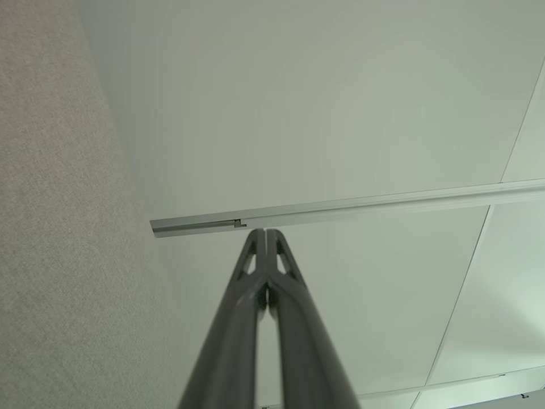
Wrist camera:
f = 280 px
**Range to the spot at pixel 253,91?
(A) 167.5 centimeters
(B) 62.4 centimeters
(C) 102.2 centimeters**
B

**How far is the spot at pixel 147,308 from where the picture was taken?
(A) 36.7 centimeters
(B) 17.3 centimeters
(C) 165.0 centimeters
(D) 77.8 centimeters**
A

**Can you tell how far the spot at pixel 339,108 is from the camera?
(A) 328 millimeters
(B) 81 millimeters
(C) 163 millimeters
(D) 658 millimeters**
D

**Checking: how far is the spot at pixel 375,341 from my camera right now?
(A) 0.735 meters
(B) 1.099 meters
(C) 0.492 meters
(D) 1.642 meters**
B

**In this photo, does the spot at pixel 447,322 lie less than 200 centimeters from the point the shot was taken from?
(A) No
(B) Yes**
B

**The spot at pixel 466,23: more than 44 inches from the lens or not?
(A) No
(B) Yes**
A

